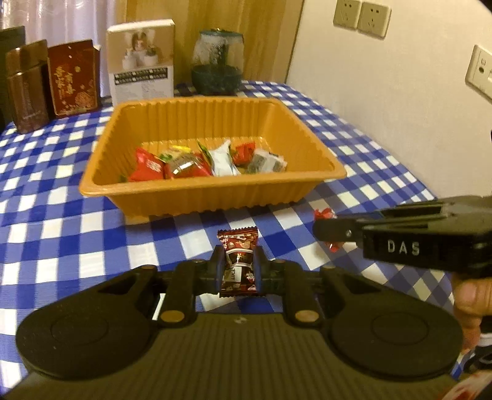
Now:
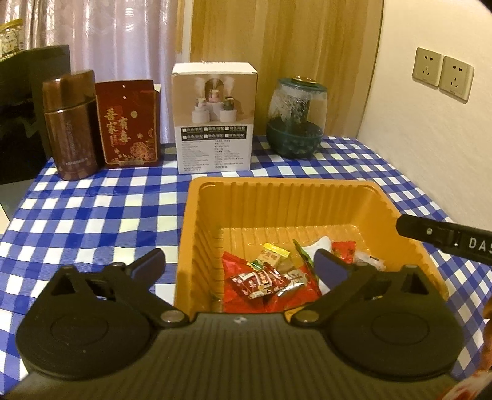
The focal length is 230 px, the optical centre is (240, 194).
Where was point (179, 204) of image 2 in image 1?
hidden
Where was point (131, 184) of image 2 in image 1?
[75, 126]
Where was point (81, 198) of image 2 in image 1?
[35, 142]
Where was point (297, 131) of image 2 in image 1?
[215, 71]
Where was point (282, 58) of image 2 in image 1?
[206, 15]
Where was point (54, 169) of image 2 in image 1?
[14, 129]
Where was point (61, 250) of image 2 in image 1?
[17, 178]
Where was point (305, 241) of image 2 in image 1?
[212, 147]
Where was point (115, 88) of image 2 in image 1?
[63, 50]
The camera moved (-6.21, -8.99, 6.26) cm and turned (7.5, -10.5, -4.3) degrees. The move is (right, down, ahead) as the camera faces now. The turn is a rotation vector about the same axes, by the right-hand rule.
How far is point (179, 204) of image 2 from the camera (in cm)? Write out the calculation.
In image 1: hidden, so can't triangulate
Depth by eye ≈ 33.8 cm
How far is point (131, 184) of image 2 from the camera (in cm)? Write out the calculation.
In image 1: (75, 126)
Lens distortion: too large to triangulate
Depth by eye ≈ 36.3 cm
